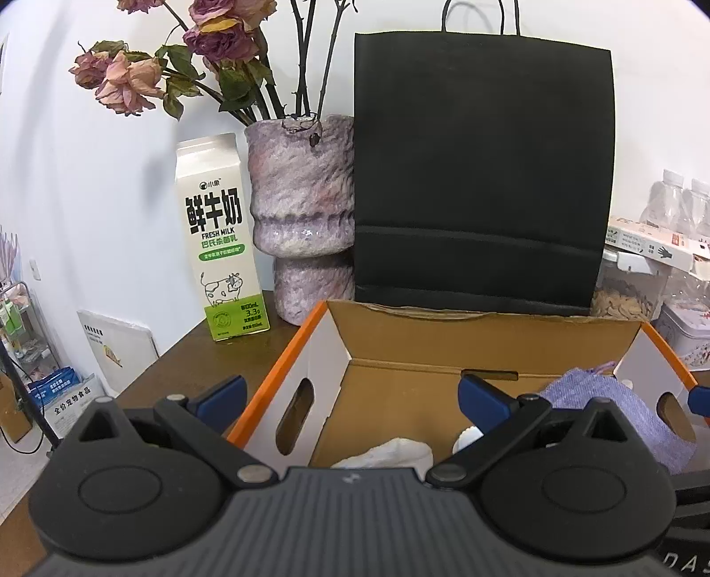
Estimate the camera's range to the spot at pixel <602, 428>. Round it. 7 cm
Estimate the camera's range to the spot at pixel <632, 293>. Round it. 28 cm
Estimate the camera's range to the spot at pixel <253, 36>. Round it. 21 cm
Estimate the camera's range to the spot at pixel <226, 95>. Round it. 30 cm
Estimate the camera's range to the spot at pixel <481, 182>. Round it. 28 cm
Estimate the camera's range to the spot at pixel <464, 259>. Round it. 31 cm
depth of the spot at pixel <558, 295>
Round it. 29 cm
How far is the spot at pixel <632, 293> from the spot at pixel <558, 295>? Round it. 11 cm
